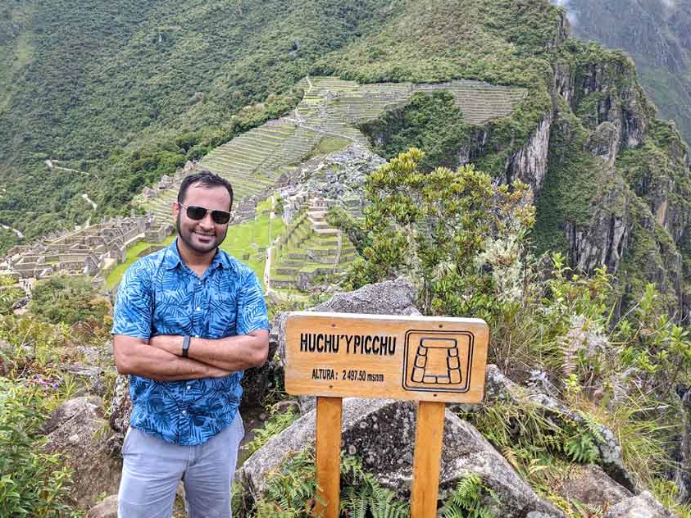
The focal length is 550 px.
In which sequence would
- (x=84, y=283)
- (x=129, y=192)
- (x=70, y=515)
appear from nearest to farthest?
1. (x=70, y=515)
2. (x=84, y=283)
3. (x=129, y=192)

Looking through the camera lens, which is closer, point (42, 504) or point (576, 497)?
point (42, 504)

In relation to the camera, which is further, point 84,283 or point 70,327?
point 84,283

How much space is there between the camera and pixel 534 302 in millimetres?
3639

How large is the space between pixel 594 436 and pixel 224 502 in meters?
1.77

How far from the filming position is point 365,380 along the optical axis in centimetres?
195

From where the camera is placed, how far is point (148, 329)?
6.11 feet

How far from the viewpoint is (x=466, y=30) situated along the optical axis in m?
63.7

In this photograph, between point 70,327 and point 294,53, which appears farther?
point 294,53

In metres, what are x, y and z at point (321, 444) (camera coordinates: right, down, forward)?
(-0.09, 0.68, 2.04)

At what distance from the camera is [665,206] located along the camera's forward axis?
199ft

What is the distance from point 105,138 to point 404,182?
246ft

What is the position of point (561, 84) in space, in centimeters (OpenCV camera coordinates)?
(2513, -2040, 6478)

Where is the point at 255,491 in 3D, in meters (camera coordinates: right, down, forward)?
(-0.37, 0.96, 2.29)

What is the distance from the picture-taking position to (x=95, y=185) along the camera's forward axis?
5132 cm

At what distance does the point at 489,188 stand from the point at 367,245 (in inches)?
47.0

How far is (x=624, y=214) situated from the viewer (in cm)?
4834

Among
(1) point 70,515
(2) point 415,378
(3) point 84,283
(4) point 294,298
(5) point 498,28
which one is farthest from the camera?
(5) point 498,28

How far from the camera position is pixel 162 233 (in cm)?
2625

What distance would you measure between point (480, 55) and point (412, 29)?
12538mm

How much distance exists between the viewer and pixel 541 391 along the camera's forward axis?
2.93 m

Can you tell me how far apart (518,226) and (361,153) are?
3240 centimetres

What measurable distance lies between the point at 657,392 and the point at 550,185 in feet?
179
